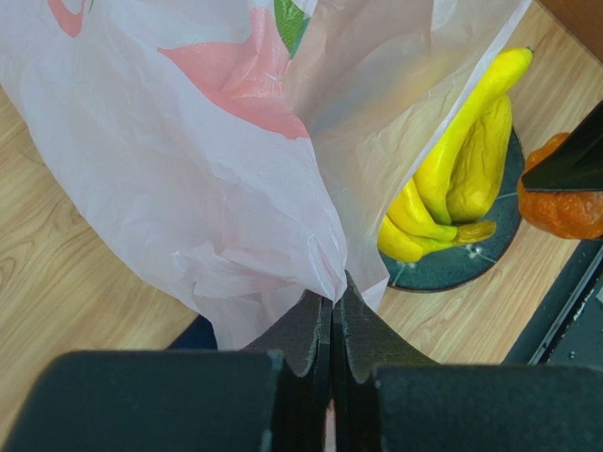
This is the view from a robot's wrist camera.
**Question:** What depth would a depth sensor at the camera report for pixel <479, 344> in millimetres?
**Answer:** 373 mm

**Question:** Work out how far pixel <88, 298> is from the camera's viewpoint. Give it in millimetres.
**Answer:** 329 mm

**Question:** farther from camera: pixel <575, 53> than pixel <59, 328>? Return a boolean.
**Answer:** true

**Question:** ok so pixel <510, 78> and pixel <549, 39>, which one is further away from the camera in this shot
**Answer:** pixel <549, 39>

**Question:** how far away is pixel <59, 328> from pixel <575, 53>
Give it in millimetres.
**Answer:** 562 mm

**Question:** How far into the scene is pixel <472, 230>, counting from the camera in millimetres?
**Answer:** 311 mm

